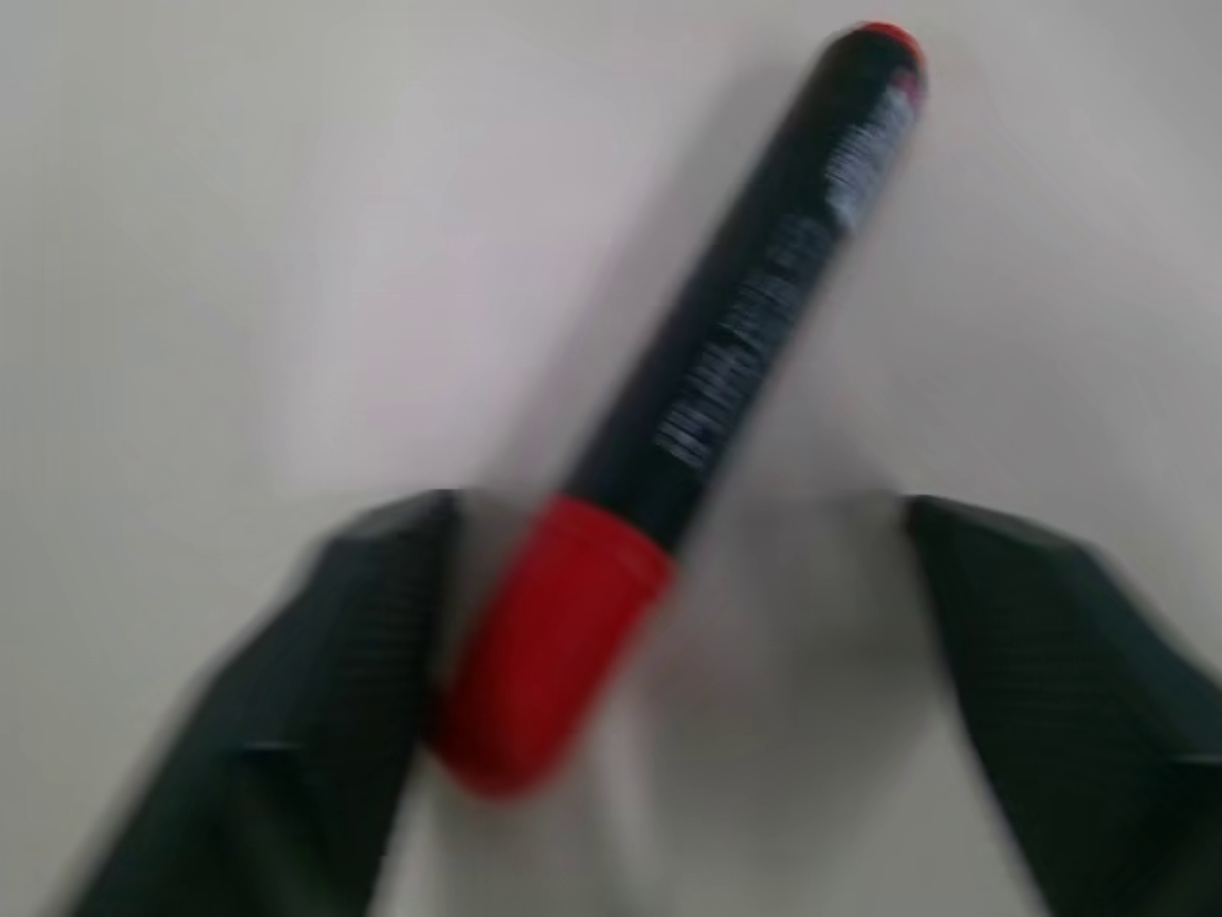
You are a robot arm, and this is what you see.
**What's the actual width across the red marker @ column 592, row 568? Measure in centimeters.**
It's about 1.4 centimeters across.

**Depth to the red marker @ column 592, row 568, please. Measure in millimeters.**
Estimated at 85 millimeters.

